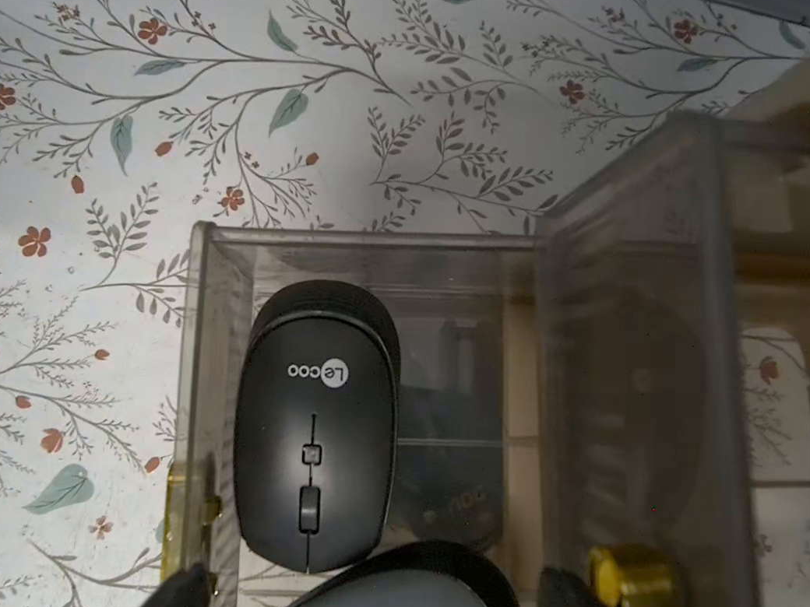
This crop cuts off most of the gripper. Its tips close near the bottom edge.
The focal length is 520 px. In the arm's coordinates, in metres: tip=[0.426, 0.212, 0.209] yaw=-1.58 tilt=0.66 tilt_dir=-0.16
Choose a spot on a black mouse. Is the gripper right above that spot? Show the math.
Black mouse: at (315, 404)
Going straight down, the gripper lands at: (339, 474)
Error right in the picture ≈ -0.013 m
Error up in the picture ≈ 0.034 m
Picture right, in the arm's axes = (cos(yaw), sin(yaw)) = (cos(-1.58), sin(-1.58)) = (-0.009, -1.000)
Picture up, in the arm's axes = (-sin(yaw), cos(yaw)) = (1.000, -0.009)
Move = error right * picture right + error up * picture up = -0.013 * (-0.009, -1.000) + 0.034 * (1.000, -0.009) = (0.034, 0.013) m
Goal = tip + move = (0.426, 0.212) + (0.034, 0.013) = (0.460, 0.225) m
Distance to move = sqrt(0.034^2 + 0.013^2) = 0.036 m
Lined up (within 0.02 m)? 0.036 >= 0.02, so no
